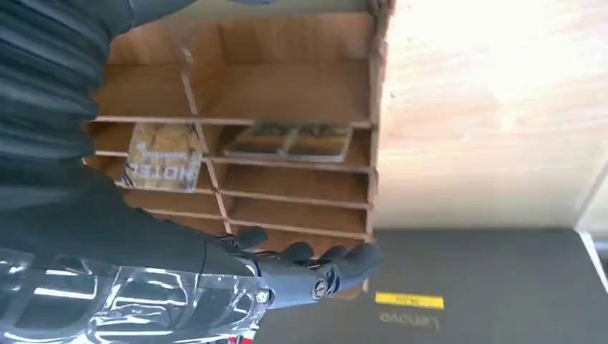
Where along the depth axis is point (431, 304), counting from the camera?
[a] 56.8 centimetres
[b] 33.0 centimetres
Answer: b
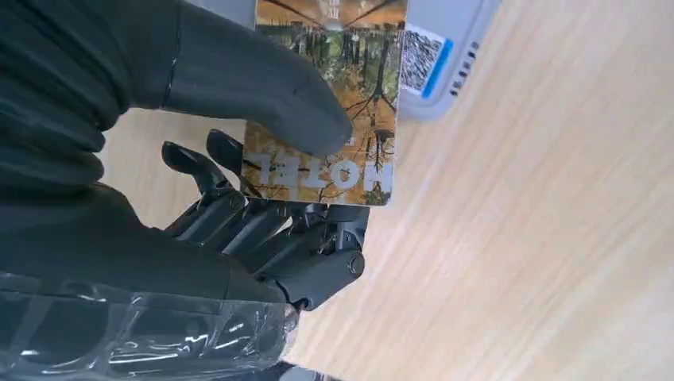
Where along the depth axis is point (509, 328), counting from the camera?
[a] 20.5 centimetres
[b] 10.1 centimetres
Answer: a
